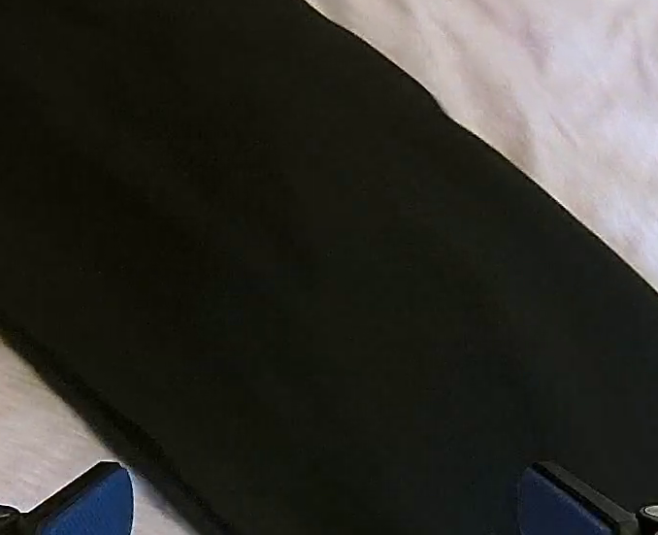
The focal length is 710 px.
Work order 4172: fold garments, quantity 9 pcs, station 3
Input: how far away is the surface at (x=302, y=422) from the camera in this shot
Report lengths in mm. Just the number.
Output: 254
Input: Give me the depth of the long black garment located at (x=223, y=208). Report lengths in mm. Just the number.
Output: 279
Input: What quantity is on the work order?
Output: 9 pcs
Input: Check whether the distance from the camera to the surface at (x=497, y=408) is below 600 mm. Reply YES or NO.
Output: YES.
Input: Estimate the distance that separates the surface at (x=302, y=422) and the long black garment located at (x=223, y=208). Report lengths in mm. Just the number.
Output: 88
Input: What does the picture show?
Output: A close view of a dark piece of fabric lying on a pale surface, with the gripper's fingertips at the bottom corners.
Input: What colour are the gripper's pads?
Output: The gripper's pads are blue.
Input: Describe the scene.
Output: A wide strip of dark fabric runs diagonally across the view, from the upper left to the lower right. It lies on a pale, slightly wrinkled surface that looks like cloth. Two gripper fingers with blue pads show at the bottom corners.
